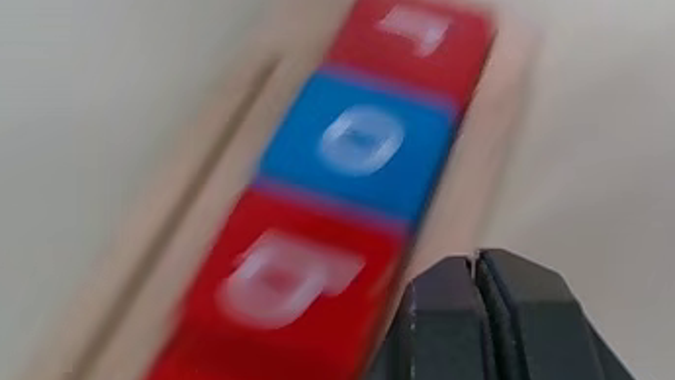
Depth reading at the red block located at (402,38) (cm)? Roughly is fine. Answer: 16 cm.
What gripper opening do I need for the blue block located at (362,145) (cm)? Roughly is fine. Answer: 3 cm.
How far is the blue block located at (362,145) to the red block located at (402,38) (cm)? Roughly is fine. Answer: 3 cm.
